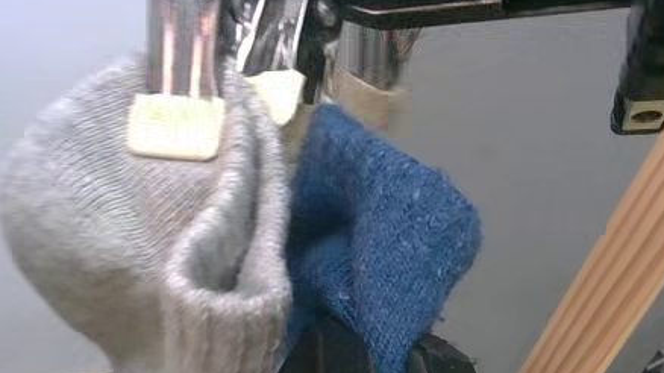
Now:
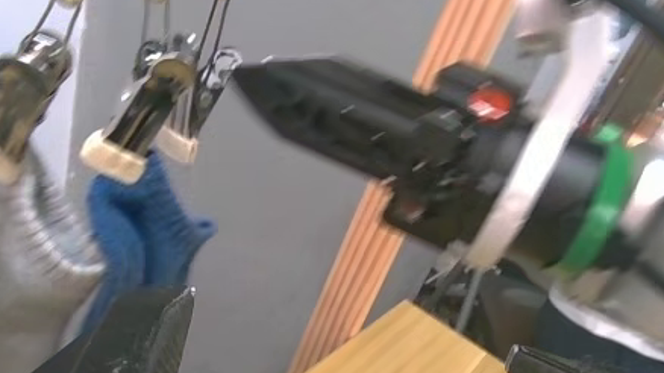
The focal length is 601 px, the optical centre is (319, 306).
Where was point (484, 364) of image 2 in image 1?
out of view
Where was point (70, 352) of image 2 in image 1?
on the gripper
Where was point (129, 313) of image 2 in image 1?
on the gripper
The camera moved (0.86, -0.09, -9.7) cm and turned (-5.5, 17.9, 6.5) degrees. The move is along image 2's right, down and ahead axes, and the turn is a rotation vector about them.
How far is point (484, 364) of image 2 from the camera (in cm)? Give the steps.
Match in image 1: out of view, so can't triangulate
Depth ≈ 53.5 cm
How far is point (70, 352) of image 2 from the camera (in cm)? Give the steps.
Match in image 1: it moves with the camera, so can't triangulate
Depth ≈ 7.1 cm
